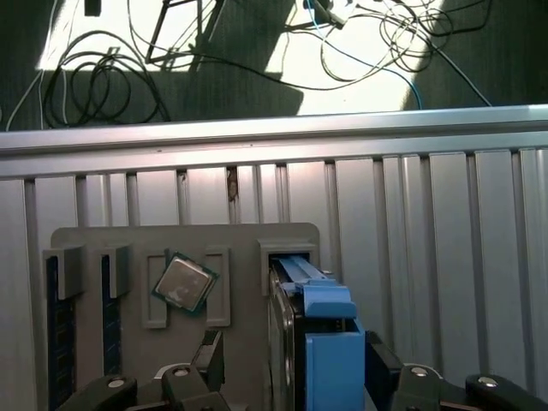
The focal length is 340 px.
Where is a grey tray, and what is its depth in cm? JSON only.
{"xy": [128, 244], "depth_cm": 25.8}
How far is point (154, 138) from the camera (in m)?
0.270
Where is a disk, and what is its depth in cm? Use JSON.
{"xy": [324, 313], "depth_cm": 11.7}
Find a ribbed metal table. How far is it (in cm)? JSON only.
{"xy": [444, 223], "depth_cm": 28.2}
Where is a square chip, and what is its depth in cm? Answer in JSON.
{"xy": [182, 281], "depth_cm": 25.0}
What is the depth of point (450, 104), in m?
1.170
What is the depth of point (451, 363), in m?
0.280
